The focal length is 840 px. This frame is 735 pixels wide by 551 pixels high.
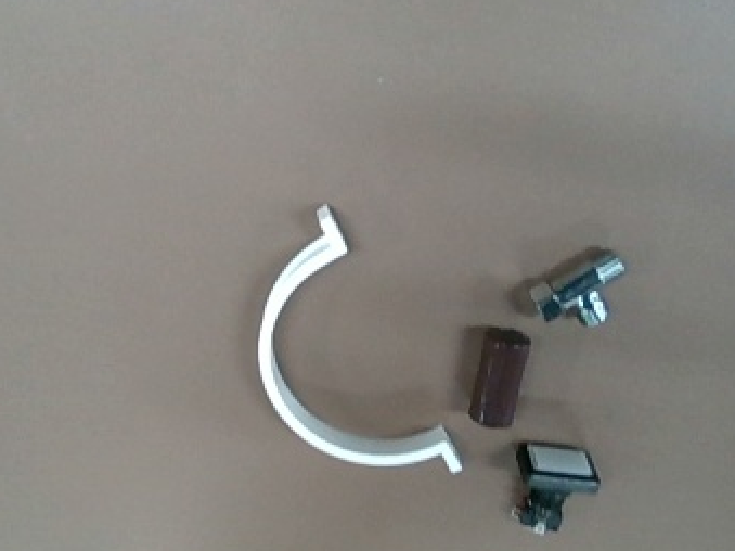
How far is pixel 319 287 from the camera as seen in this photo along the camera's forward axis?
0.545 metres

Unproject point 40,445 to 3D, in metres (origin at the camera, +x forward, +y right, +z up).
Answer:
(0.571, -0.230, -0.119)

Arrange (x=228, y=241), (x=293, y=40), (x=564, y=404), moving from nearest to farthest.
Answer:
(x=293, y=40) < (x=228, y=241) < (x=564, y=404)

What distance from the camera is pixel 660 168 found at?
53.3cm

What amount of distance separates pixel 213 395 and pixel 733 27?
0.395 m

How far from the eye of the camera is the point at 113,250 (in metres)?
0.530

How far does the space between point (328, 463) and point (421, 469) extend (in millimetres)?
66

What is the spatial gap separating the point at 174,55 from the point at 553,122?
23.1cm

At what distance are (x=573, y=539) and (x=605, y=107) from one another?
1.015ft

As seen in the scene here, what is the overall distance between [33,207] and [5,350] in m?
0.103

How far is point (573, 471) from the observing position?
1.861 ft

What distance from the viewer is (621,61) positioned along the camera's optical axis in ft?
1.676

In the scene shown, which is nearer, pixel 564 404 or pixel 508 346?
pixel 508 346

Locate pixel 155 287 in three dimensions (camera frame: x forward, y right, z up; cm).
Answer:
(53.8, -13.8, -0.8)

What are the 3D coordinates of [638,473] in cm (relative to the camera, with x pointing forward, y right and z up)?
(60.1, 19.1, -14.1)

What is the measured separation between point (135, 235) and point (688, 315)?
364 mm

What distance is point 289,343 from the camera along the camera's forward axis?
0.556m

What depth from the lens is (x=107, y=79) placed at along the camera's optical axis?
49.6cm

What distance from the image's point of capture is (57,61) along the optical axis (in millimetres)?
491

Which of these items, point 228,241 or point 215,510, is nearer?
point 228,241

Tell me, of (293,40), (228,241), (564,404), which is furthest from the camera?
(564,404)

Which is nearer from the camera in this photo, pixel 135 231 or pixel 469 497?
pixel 135 231

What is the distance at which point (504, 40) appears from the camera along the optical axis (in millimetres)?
503
